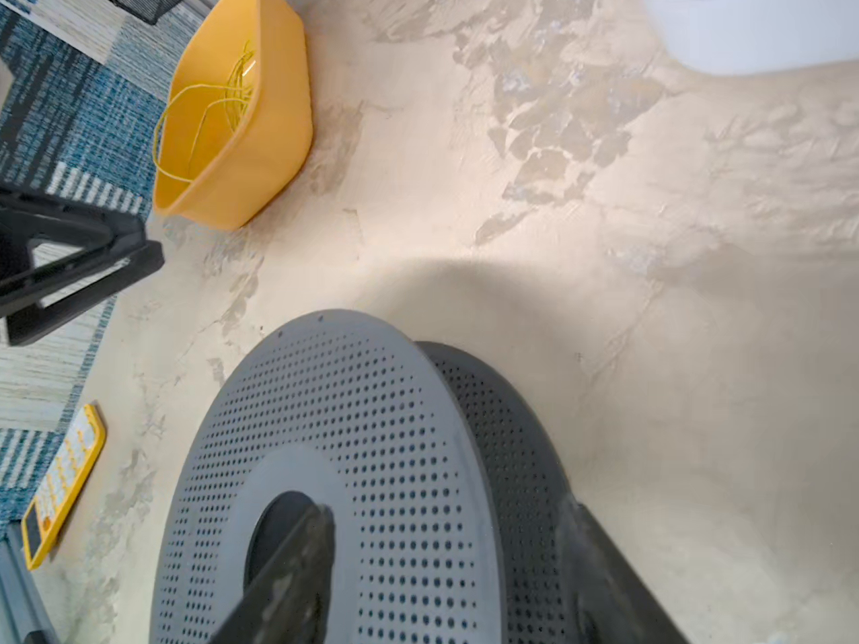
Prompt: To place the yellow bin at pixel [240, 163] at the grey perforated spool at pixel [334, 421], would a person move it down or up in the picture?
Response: down

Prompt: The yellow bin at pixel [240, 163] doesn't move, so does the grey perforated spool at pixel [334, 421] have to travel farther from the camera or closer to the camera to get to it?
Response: farther

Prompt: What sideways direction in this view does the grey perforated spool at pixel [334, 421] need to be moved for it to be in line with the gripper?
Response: right

